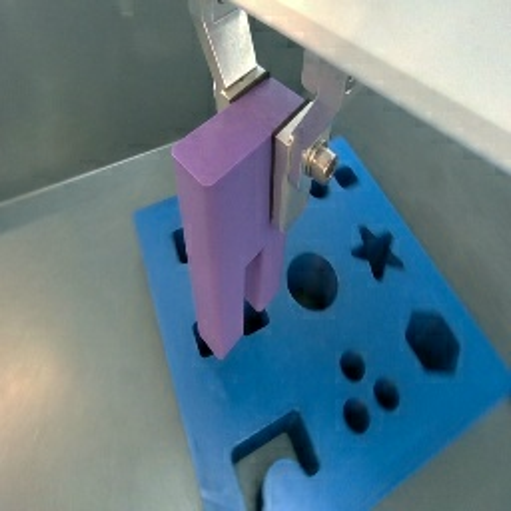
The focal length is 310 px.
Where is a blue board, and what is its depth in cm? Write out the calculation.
Position in the image: (366, 358)
Edges: (174, 387), (449, 290)
Size in the image = sqrt((449 - 174)**2 + (387 - 290)**2) = 292 px
Actual size ~ 22.8 cm
Depth = focal length * actual size / size in the image = 310 * 22.8 / 292 = 24.2 cm
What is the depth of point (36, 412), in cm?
24.6
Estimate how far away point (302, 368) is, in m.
0.223
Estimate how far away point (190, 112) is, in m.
0.391
